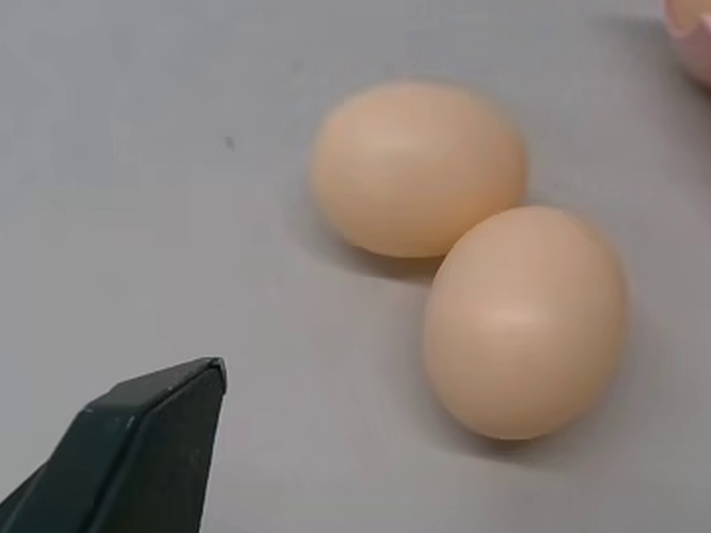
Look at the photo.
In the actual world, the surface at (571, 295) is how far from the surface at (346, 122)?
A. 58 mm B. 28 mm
A

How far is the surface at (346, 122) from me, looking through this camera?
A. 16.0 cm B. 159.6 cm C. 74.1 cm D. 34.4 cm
A

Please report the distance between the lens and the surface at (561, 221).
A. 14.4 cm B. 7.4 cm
A

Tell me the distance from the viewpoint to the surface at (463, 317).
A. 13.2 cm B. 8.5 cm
A

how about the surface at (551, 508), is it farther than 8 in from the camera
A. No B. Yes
A

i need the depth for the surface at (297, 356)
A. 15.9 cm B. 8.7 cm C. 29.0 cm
A

